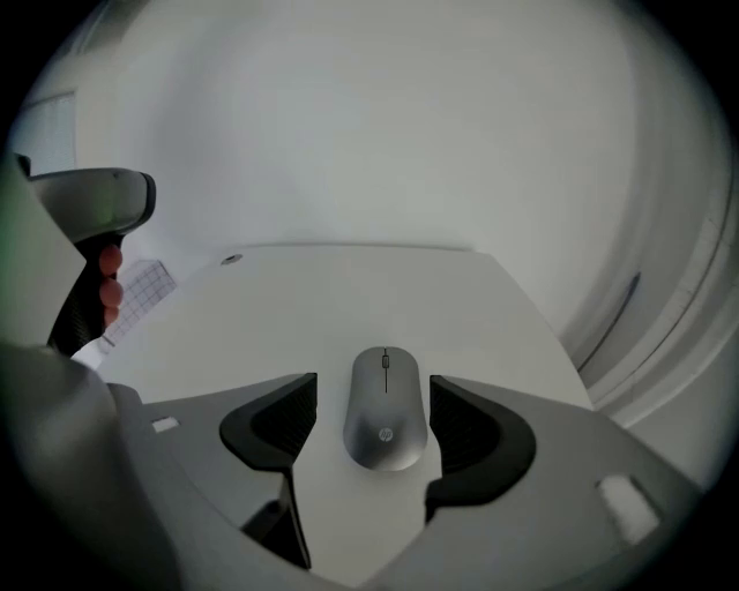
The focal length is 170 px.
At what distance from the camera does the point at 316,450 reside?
13.2cm

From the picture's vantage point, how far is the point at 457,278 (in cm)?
33.7

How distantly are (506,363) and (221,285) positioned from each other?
1.881ft

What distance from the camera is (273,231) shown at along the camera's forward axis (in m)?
0.51

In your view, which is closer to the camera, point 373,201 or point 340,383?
point 340,383

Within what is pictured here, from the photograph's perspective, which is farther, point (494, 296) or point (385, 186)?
point (385, 186)

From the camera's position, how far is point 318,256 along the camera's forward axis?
41.7 cm

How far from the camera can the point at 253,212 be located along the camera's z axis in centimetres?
47.5

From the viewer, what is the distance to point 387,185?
38.8cm

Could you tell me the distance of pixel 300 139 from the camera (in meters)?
0.34

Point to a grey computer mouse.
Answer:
(386, 405)

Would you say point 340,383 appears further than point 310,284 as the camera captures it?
No

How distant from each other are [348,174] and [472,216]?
13.22 inches

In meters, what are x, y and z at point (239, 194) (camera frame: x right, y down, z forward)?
(-0.421, -0.317, 0.438)

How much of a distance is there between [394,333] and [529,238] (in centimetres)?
50.4

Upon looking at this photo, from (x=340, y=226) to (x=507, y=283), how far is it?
44.4cm

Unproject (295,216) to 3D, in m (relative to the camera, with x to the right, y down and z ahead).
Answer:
(-0.225, -0.228, 0.469)

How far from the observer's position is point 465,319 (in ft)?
0.84
